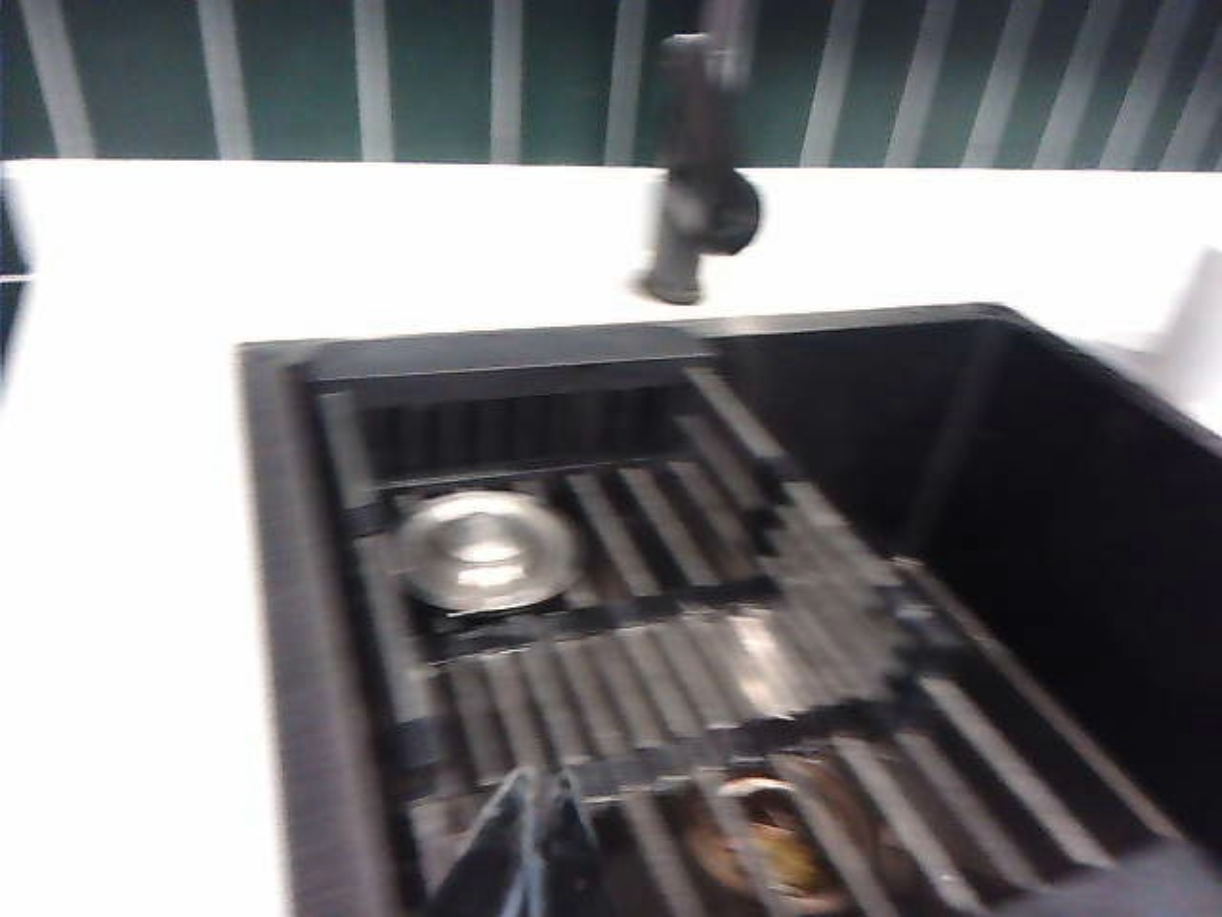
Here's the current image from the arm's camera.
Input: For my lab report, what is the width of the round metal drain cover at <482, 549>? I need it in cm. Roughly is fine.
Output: 8
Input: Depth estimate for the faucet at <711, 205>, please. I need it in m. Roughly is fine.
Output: 0.45
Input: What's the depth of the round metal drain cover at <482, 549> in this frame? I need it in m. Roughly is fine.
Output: 0.40
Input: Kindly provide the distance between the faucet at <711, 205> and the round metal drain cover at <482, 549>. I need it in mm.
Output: 213
